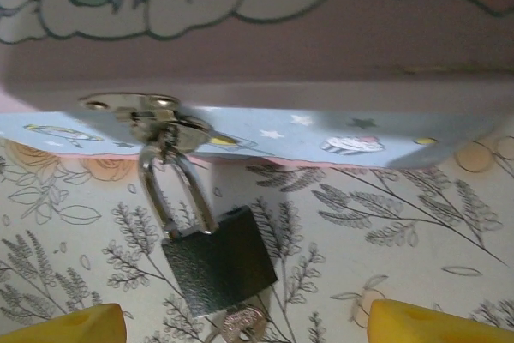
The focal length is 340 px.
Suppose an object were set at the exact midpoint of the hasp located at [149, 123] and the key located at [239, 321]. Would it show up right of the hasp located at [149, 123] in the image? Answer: yes
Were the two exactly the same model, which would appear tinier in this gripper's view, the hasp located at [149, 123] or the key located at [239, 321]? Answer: the key
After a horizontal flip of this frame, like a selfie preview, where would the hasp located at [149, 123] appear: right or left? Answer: right
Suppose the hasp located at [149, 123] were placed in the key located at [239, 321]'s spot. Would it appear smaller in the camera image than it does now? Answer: yes
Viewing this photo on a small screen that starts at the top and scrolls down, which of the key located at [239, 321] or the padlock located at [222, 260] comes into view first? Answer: the padlock
